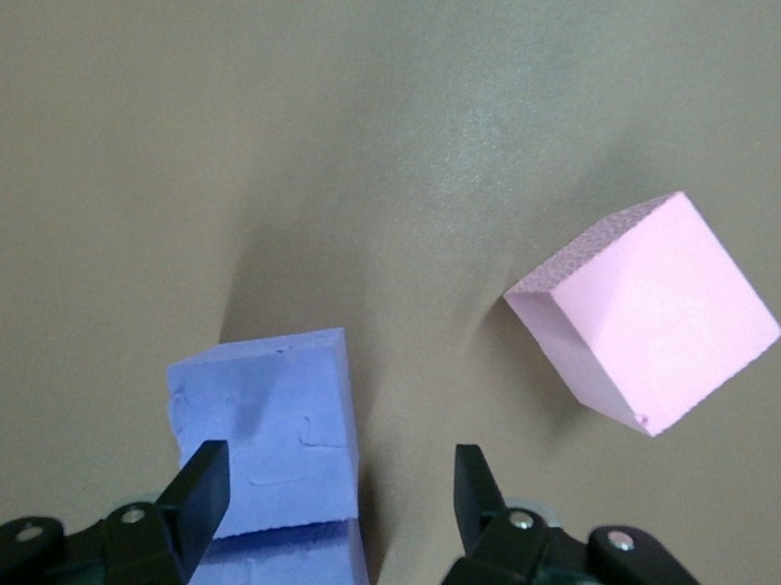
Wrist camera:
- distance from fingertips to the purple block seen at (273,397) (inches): 1.4
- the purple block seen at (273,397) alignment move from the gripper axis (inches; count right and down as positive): (-0.9, -1.0)
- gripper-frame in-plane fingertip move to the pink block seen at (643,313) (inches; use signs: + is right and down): (4.1, -2.1)
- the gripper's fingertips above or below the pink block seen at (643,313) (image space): below
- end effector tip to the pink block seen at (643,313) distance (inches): 4.6
